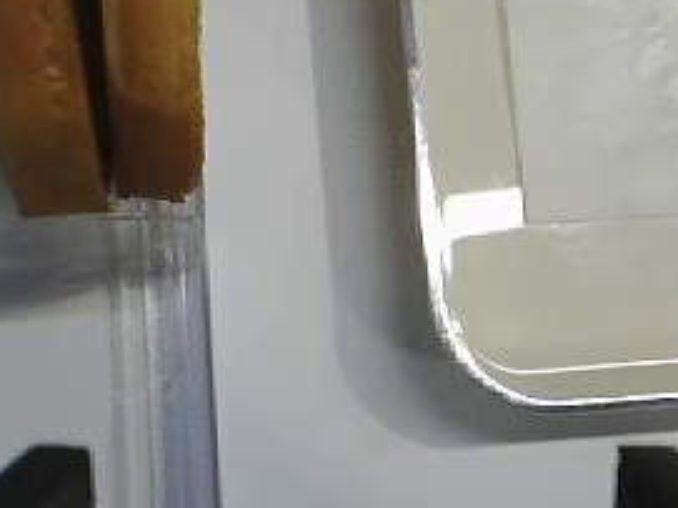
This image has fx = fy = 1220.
What is the direct line distance between the point at (579, 389) and the point at (161, 56)? Answer in cm. A rough figure will do. Number only.
15
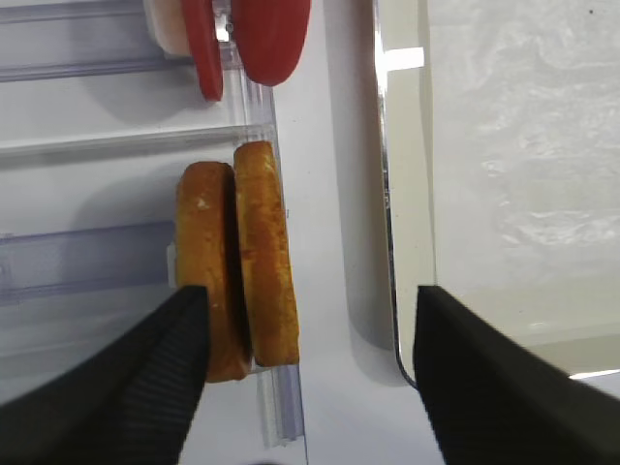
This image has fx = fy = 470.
What is the direct line distance between the point at (460, 26) and the point at (94, 138)? Answer in cm. A rough figure will do. Number only.
21
